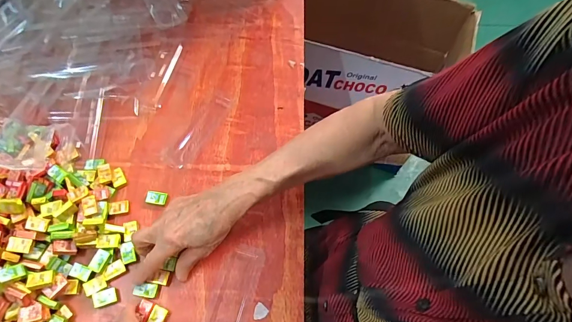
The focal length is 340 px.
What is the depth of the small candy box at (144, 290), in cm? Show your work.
Endpoints: (132, 290), (158, 292)
Actual span ≈ 2.9 cm
Span in the image = √((158 − 132)² + (292 − 290)²) = 26 px
Distance = focal length × actual span / span in the image = 340 × 2.9 / 26 = 37.9 cm
